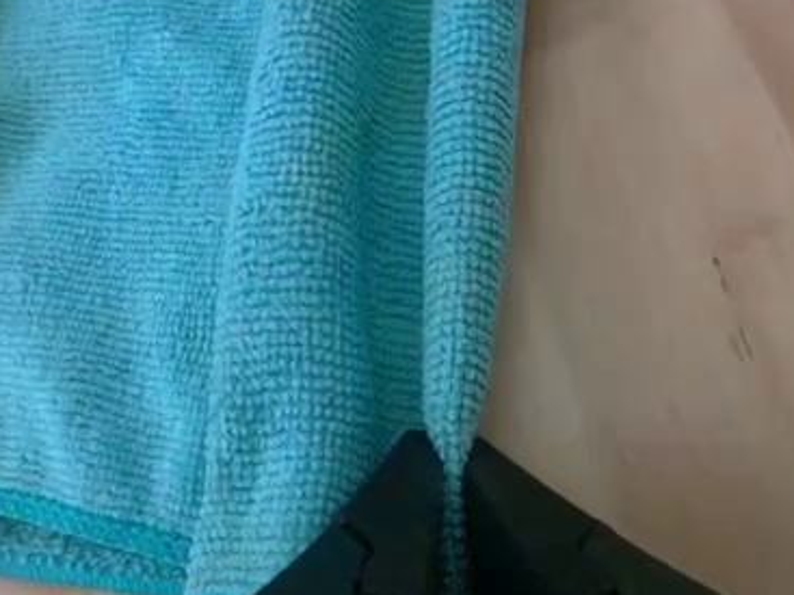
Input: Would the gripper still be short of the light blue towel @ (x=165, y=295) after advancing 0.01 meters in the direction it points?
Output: yep
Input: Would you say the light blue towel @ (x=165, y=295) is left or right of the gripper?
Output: left
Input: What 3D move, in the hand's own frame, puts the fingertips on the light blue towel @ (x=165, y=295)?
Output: left 0.049 meters, up 0.020 meters and forward 0.025 meters
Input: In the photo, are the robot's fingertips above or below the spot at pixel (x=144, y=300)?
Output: below
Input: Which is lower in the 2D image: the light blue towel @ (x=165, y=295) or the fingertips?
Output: the fingertips
